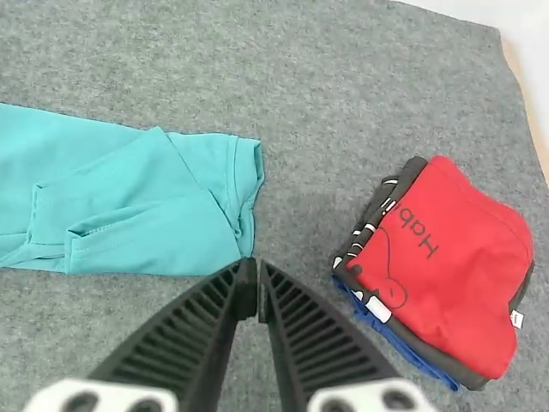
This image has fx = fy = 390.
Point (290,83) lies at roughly 0.422 m from the camera.
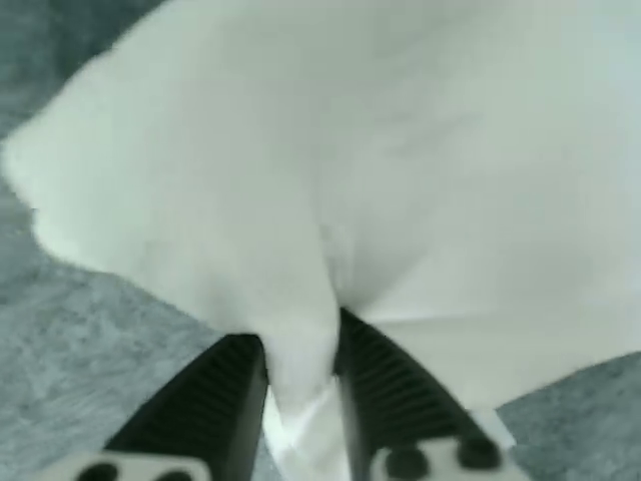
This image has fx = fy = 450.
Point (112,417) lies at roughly 0.128 m from the camera.
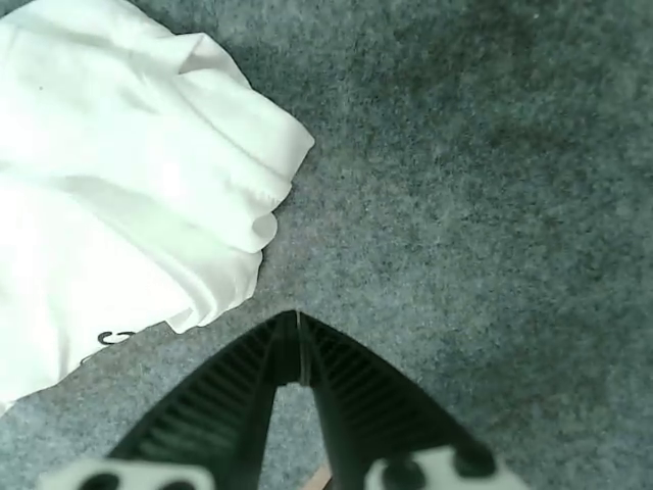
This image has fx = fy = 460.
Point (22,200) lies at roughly 0.156 m from the camera.
